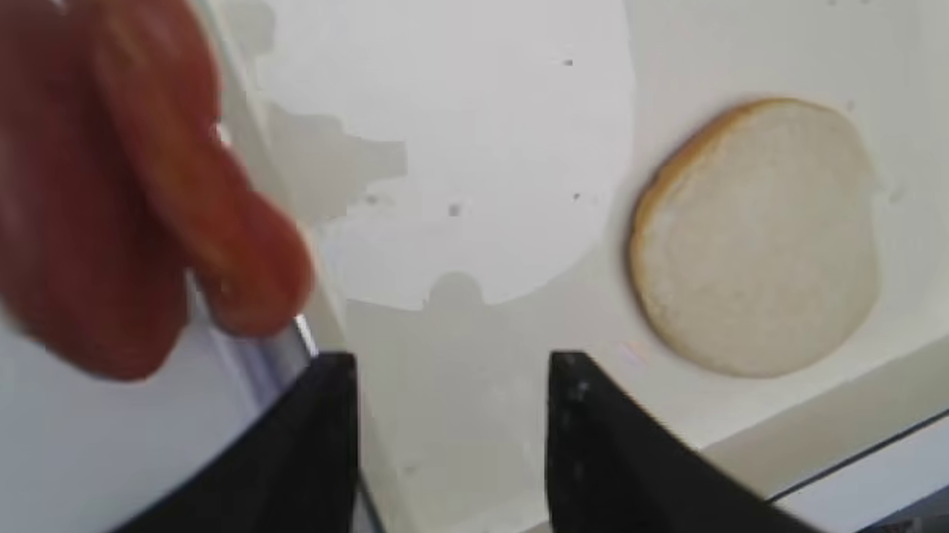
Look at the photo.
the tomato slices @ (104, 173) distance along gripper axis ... 4 cm
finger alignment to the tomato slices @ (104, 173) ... left by 7 cm, up by 3 cm
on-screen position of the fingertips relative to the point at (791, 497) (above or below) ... above
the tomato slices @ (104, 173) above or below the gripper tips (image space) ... above
